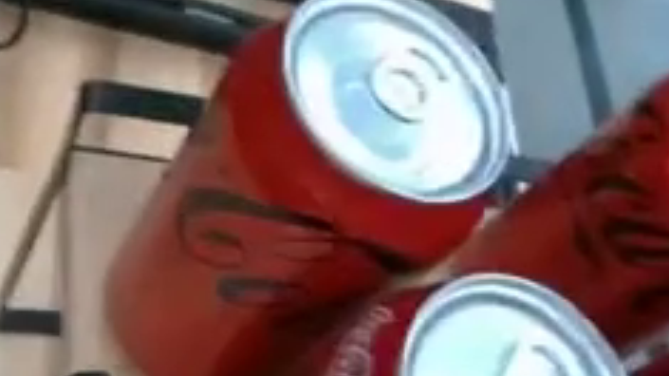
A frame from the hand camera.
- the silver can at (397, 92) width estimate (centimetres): 5.4
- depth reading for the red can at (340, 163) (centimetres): 17.8
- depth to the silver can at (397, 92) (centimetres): 19.3
